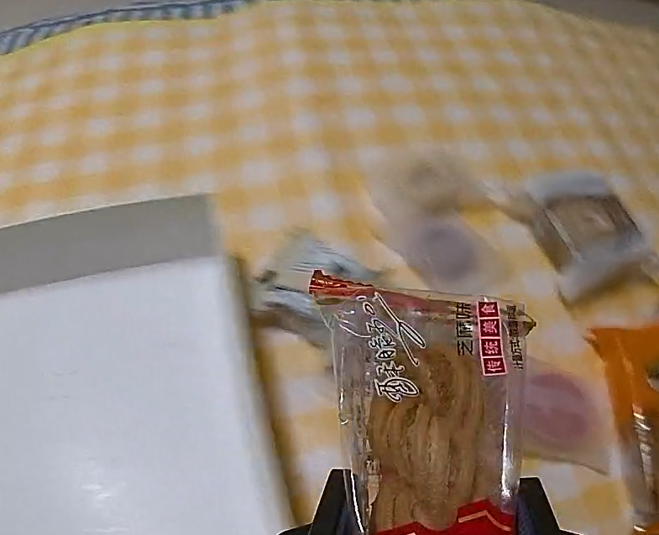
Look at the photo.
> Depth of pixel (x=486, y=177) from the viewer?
Somewhere near 33.8 cm.
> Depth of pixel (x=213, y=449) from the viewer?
Somewhere near 22.9 cm.
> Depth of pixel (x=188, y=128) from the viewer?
Somewhere near 35.2 cm.
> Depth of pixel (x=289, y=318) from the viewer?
Somewhere near 27.2 cm.
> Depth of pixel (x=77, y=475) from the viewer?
Somewhere near 21.3 cm.
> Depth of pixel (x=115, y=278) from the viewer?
Somewhere near 27.7 cm.
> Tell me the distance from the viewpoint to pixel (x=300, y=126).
Roughly 35.2 cm from the viewpoint.
